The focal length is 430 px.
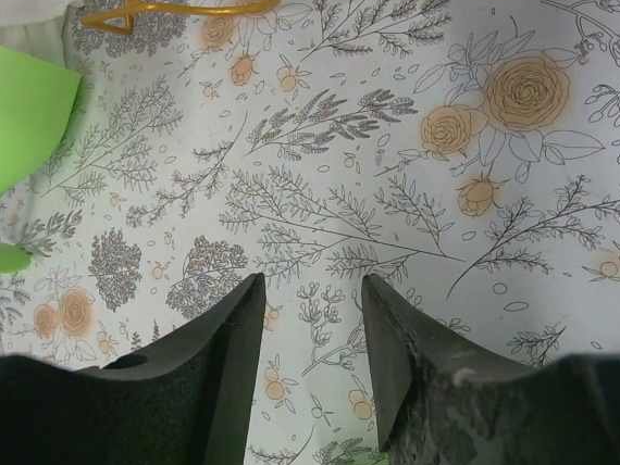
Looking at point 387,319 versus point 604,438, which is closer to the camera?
point 604,438

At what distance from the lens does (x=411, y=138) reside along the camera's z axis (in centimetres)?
23.4

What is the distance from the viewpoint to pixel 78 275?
1.149 feet

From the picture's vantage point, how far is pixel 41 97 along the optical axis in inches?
12.33

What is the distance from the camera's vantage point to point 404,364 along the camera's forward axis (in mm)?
83

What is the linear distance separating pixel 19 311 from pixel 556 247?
0.427 m

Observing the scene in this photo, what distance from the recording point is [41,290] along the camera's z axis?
371 mm

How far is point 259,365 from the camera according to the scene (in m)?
0.272

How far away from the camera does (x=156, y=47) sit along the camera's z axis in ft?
1.049

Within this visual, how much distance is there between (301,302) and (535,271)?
130mm

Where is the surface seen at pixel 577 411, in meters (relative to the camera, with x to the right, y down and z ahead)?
(0.021, 0.014, 0.033)

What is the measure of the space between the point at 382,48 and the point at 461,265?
0.429 ft

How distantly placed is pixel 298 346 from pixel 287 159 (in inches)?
4.56

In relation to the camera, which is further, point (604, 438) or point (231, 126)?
point (231, 126)

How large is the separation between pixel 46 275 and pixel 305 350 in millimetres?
253

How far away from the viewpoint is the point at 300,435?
25.8cm

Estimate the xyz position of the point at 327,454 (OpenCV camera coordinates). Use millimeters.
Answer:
(11, 131, 250)

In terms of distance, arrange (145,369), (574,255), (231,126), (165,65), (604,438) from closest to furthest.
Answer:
(604,438), (145,369), (574,255), (231,126), (165,65)

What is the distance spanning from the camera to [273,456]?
26.6 cm

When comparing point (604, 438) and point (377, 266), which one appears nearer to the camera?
point (604, 438)

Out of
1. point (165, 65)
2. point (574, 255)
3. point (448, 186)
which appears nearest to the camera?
point (574, 255)

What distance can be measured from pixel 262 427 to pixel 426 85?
0.749 feet

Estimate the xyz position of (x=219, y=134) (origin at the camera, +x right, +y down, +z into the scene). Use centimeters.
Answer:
(-6.2, -6.7, 29.2)
